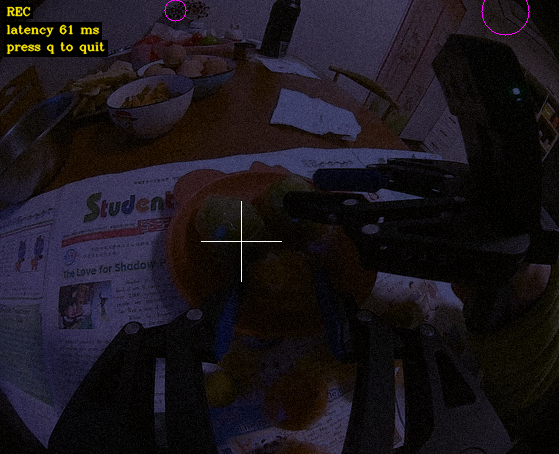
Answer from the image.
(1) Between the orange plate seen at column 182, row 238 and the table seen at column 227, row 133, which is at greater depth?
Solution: The table.
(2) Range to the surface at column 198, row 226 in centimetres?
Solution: Approx. 13.9 cm.
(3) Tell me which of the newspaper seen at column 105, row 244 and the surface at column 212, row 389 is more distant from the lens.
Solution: The newspaper seen at column 105, row 244.
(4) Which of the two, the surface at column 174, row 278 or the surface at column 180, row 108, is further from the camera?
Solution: The surface at column 180, row 108.
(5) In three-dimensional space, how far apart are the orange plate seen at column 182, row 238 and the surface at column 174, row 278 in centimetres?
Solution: Approx. 3.4 cm.
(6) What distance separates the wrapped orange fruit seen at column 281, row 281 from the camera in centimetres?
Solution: Approx. 11.8 cm.
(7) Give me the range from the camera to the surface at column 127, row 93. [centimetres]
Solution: Approx. 19.5 cm.
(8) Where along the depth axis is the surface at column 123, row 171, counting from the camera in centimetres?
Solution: Approx. 18.1 cm.
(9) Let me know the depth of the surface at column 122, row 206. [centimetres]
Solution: Approx. 15.0 cm.
